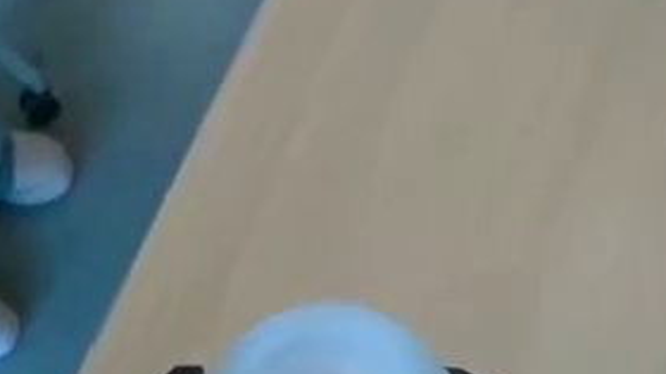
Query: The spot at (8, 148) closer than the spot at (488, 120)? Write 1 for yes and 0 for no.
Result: 0
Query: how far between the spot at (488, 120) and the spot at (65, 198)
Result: about 42.8 inches
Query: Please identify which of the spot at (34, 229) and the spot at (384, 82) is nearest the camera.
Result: the spot at (384, 82)
